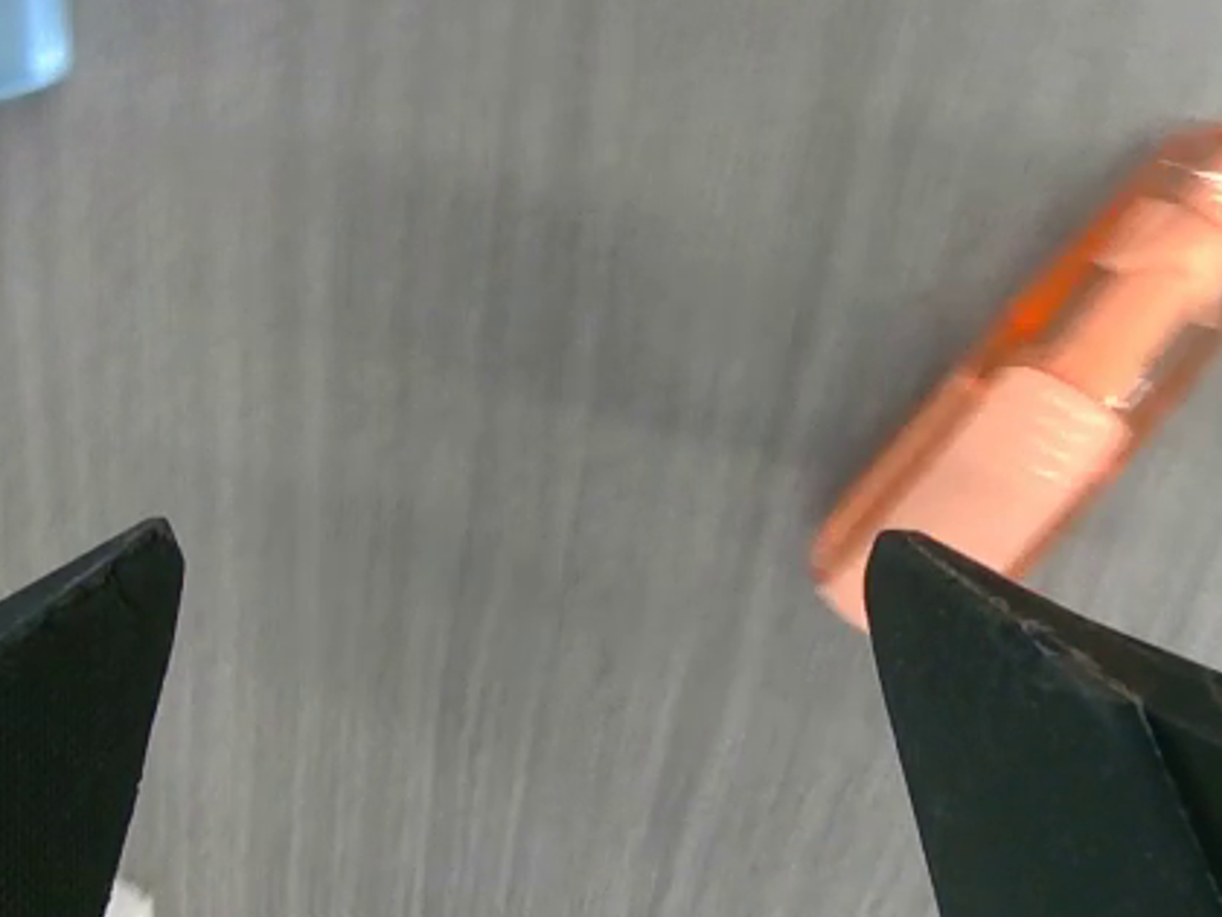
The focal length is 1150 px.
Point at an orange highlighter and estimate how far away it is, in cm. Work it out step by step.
Position in the image: (1104, 342)
Opposite edges: (996, 324), (1136, 447)
Span in the image = √((1136 - 996)² + (447 - 324)²) = 186 px
True span ≈ 2.4 cm
Depth = focal length · true span / span in the image = 1150 · 2.4 / 186 = 14.8 cm
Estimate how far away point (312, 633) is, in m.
0.233
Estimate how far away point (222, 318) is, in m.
0.212
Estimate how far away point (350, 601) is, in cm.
22.6
